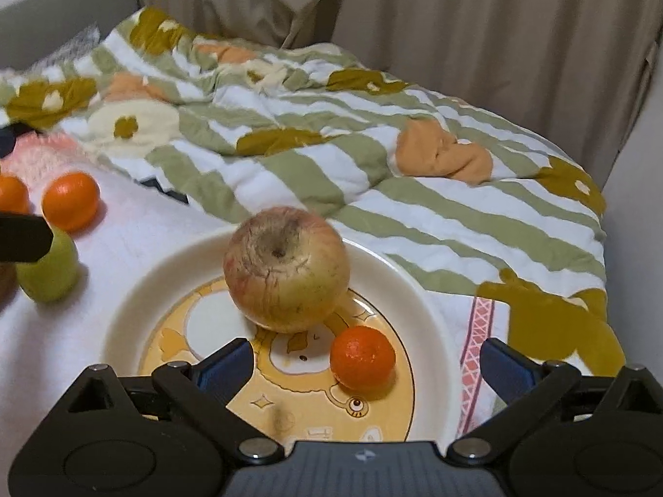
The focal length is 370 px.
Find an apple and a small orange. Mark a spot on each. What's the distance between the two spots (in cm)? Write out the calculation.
Apple: at (287, 269), depth ≈ 18.1 cm
Small orange: at (362, 357), depth ≈ 18.5 cm
Gap across the image ≈ 6.0 cm
Depth gap = 18.5 − 18.1 = 0.4 cm
Straight-line distance = √(gap across the image² + depth gap²) = √(6.0² + 0.4²) = 6.0 cm
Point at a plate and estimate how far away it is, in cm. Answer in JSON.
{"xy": [423, 317], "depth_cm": 21.3}
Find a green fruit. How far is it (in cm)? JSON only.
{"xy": [49, 271], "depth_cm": 17.8}
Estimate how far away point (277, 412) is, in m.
0.182
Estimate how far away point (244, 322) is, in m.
0.217
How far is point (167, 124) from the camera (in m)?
0.683
